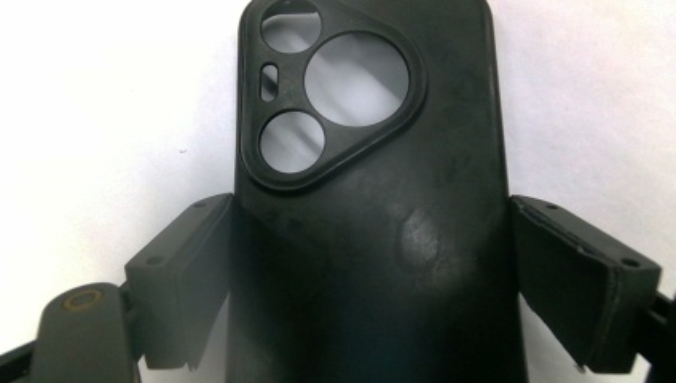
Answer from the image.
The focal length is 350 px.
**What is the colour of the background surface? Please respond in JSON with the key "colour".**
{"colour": "white"}

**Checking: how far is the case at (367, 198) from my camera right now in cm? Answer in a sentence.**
The distance between the camera and the case at (367, 198) comes out to 8.2 cm.

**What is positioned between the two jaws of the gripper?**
A phone case is positioned between the two jaws of the gripper.

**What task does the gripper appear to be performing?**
The gripper appears to be grasping a phone case by its sides.

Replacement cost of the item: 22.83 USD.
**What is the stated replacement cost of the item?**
The stated replacement cost of the item is 22.83 USD.

